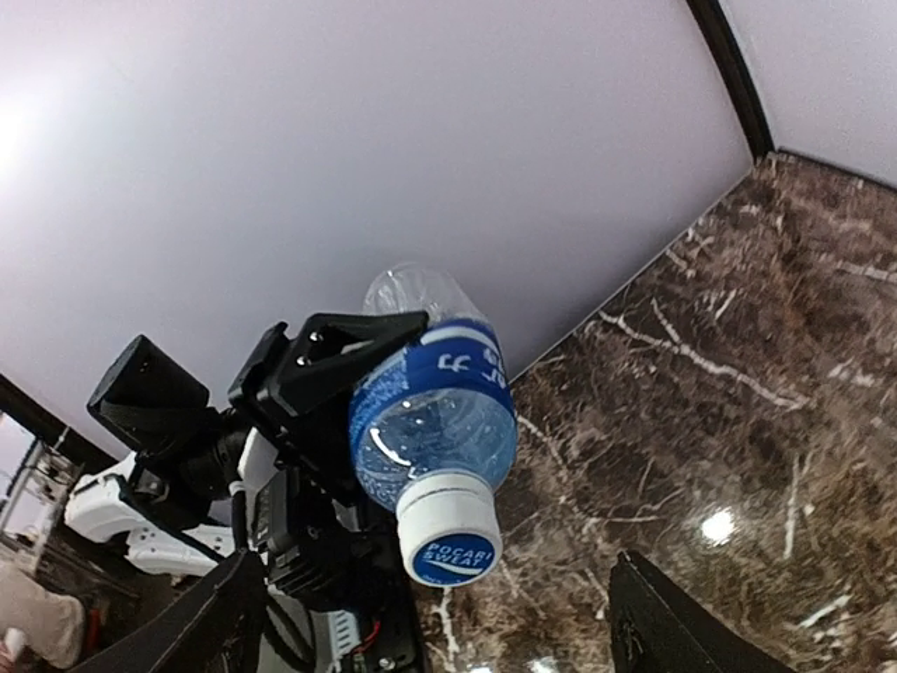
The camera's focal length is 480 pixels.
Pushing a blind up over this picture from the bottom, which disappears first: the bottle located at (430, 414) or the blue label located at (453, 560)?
The blue label.

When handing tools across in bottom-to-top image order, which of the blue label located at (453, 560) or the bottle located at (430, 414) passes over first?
The blue label.

